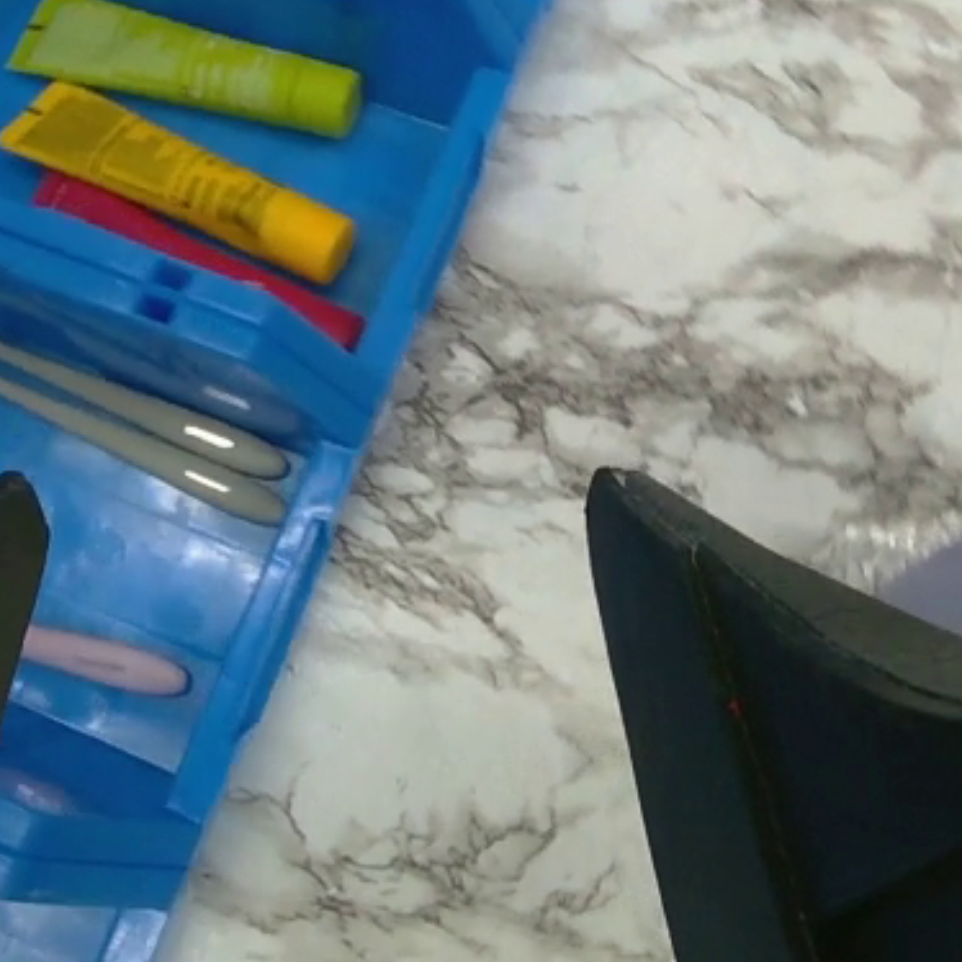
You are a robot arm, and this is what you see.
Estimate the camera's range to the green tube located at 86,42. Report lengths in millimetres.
429 mm.
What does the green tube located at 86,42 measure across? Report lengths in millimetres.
32 mm.
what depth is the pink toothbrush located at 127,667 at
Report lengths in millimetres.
361 mm.
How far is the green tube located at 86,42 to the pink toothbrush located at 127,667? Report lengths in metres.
0.257 m.
